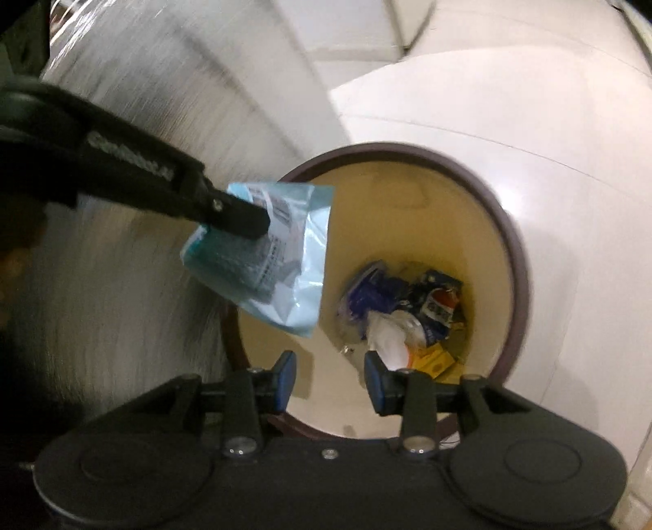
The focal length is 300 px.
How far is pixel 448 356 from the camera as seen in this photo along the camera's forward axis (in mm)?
371

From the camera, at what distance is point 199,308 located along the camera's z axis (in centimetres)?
35.2

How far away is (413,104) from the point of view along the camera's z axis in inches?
31.67

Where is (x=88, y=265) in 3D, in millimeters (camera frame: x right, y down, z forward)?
(-229, -17, 215)

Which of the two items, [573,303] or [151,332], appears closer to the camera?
[151,332]

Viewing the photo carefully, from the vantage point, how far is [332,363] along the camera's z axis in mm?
387

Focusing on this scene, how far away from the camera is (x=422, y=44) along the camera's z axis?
0.843 m

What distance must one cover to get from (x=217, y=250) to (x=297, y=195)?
0.072 m

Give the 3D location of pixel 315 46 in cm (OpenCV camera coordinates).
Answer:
(-7.0, -92.7, 91.9)

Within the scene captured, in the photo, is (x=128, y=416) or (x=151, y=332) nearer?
(x=128, y=416)

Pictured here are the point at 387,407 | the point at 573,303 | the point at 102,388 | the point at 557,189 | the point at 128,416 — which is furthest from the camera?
the point at 557,189

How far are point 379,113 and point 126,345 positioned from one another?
2.982ft

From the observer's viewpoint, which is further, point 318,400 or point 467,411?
point 318,400

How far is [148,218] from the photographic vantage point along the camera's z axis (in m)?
0.265

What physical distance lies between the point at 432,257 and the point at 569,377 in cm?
51.7

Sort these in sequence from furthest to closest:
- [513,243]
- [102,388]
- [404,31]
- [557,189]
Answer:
[404,31]
[557,189]
[102,388]
[513,243]

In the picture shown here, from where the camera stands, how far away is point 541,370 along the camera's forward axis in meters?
0.555

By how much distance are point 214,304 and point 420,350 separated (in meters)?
0.269

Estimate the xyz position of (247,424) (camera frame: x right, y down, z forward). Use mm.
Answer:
(-20, 33, 64)

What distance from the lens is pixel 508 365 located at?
170mm

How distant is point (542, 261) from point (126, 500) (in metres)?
0.787

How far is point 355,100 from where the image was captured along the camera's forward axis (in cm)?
88.2

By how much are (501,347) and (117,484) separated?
8.21 inches
